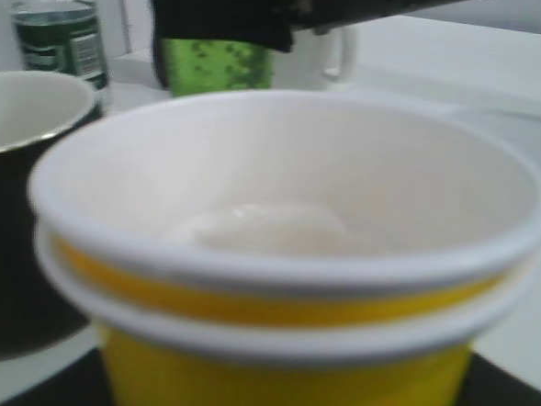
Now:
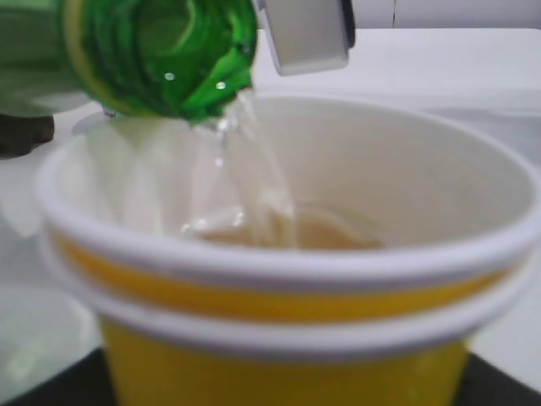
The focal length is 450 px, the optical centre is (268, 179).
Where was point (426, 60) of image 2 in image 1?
out of view
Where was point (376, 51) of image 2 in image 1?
[522, 54]
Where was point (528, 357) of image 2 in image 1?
out of view
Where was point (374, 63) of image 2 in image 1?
[518, 65]
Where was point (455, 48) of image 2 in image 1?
out of view
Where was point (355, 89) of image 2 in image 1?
[493, 85]
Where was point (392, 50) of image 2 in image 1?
[540, 55]
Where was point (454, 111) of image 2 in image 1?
out of view
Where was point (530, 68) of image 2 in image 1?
out of view
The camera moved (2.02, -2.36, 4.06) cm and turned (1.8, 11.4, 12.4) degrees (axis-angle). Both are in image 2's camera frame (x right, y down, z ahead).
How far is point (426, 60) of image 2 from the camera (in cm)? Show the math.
In image 1: out of view, so can't triangulate
Depth ≈ 47.3 cm
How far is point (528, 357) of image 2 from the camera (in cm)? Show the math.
In image 1: out of view, so can't triangulate
Depth ≈ 16.7 cm
